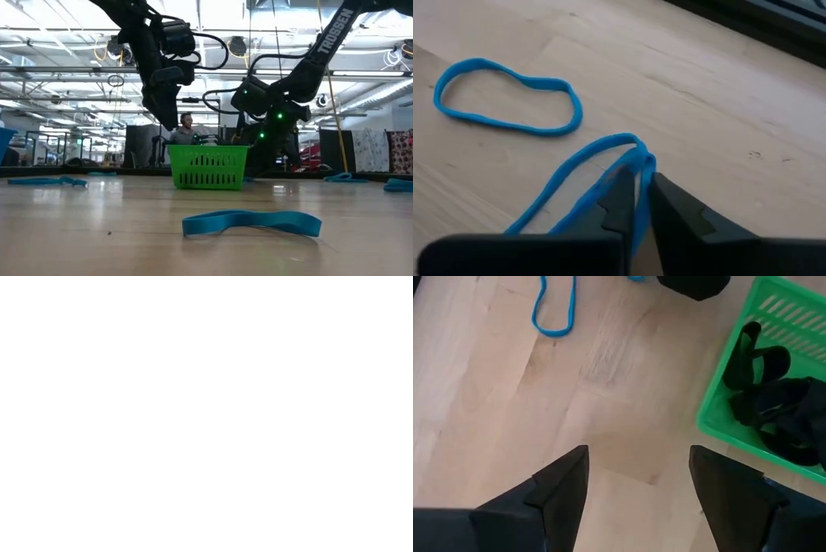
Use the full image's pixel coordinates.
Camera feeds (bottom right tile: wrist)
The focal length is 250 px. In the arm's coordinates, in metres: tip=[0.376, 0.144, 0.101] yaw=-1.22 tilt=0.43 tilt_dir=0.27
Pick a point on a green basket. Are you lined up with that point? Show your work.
Green basket: at (800, 391)
Going straight down, the gripper lands at: (626, 449)
Offset right in the image ≈ 0.137 m
Offset up in the image ≈ 0.045 m
Image right, in the arm's axes = (cos(yaw), sin(yaw)) = (cos(-1.22), sin(-1.22)) = (0.344, -0.939)
Image up, in the arm's axes = (-sin(yaw), cos(yaw)) = (0.939, 0.344)
Move = offset right * image right + offset up * image up = 0.137 * (0.344, -0.939) + 0.045 * (0.939, 0.344) = (0.089, -0.113) m
Goal = tip + move = (0.376, 0.144) + (0.089, -0.113) = (0.465, 0.031) m
Distance to move = sqrt(0.089^2 + (-0.113)^2) = 0.144 m
Lined up (within 0.02 m)? 0.144 >= 0.02, so no
